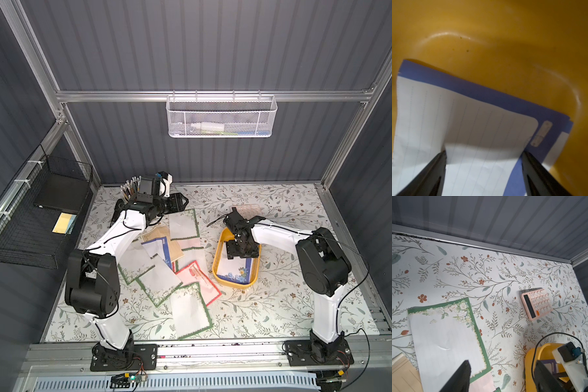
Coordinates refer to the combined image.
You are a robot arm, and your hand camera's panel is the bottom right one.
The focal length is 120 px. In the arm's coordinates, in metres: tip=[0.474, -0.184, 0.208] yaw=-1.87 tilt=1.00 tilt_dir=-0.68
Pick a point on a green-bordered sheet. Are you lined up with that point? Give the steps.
Green-bordered sheet: at (447, 336)
Spot straight below the gripper: (456, 360)
Gap right in the picture ≈ -0.026 m
Gap up in the picture ≈ 0.043 m
Picture right, in the arm's axes = (cos(yaw), sin(yaw)) = (cos(-1.87), sin(-1.87)) = (-0.295, -0.956)
Picture up, in the arm's axes = (-sin(yaw), cos(yaw)) = (0.956, -0.295)
Move = gap right · picture right + gap up · picture up = -0.026 · (-0.295, -0.956) + 0.043 · (0.956, -0.295) = (0.049, 0.012) m
New position = tip + move = (0.474, -0.184) + (0.049, 0.012) = (0.523, -0.172) m
Length of the move = √(0.049² + 0.012²) = 0.050 m
Lined up (within 0.02 m)? 0.050 ≥ 0.02, so no
